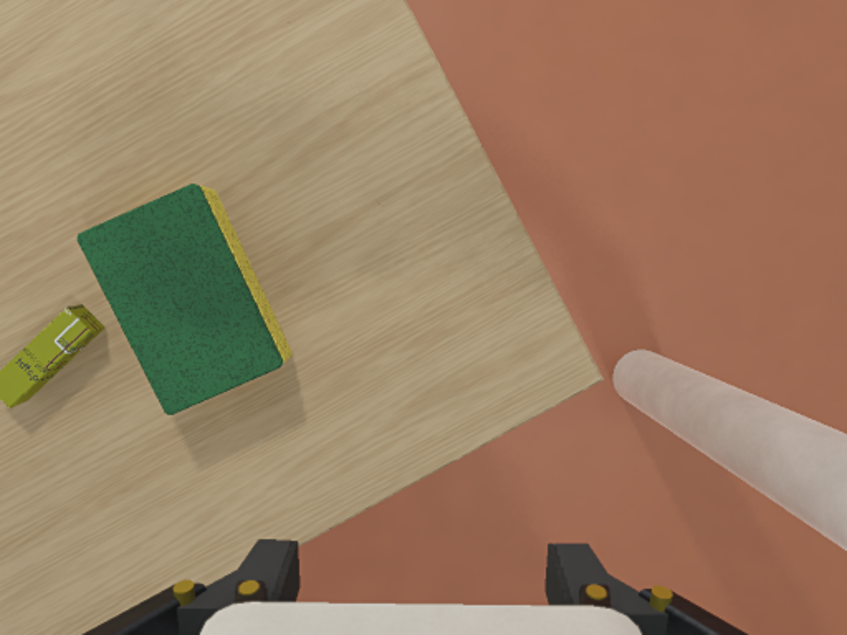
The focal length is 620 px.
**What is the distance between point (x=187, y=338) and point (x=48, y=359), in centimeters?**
9 centimeters

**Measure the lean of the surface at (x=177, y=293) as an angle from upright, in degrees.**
90 deg

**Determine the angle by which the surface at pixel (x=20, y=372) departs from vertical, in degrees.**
90 deg

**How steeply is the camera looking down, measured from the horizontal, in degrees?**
83 deg

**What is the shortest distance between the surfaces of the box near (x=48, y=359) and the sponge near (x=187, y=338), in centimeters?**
2 centimeters

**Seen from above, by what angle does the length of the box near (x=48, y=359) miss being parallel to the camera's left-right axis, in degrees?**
42 deg

